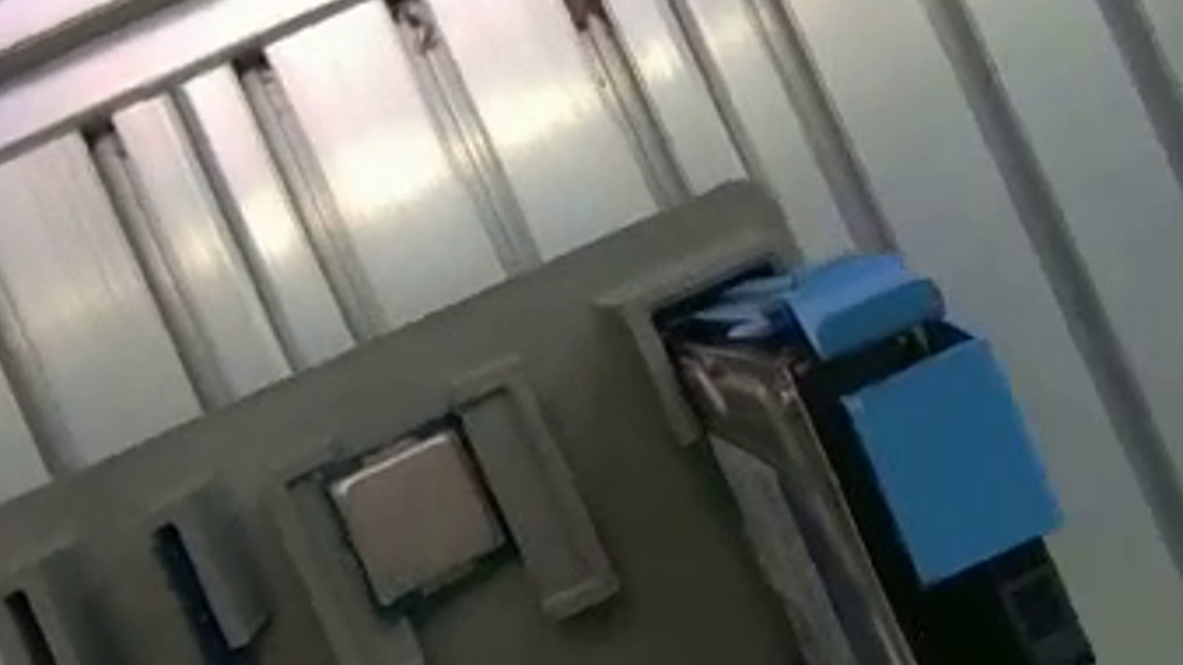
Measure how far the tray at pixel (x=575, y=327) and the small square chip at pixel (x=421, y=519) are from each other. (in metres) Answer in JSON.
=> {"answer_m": 0.057}
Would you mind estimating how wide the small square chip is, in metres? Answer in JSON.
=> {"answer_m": 0.032}
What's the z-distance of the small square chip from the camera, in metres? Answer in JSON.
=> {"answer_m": 0.317}
